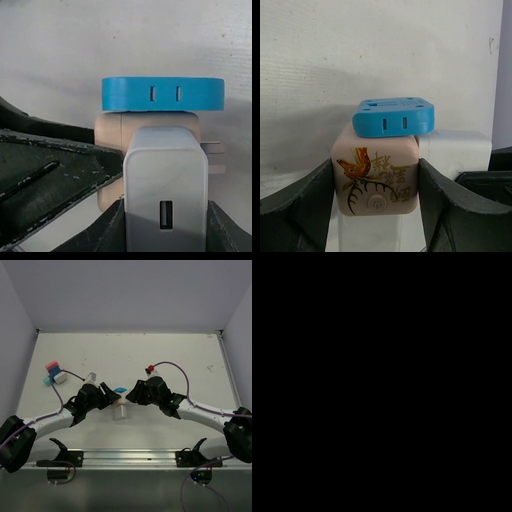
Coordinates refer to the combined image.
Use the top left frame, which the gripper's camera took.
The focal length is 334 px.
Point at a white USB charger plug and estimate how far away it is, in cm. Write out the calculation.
Pixel: (165, 205)
Endpoints: (125, 202), (206, 202)
Size in pixels = 206 - 125 = 81 px
Real size: about 3.0 cm
Depth = focal length * real size / size in pixels = 334 * 3.0 / 81 = 12.4 cm
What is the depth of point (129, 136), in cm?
17.1
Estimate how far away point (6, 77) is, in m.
0.45
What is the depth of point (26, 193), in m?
0.17
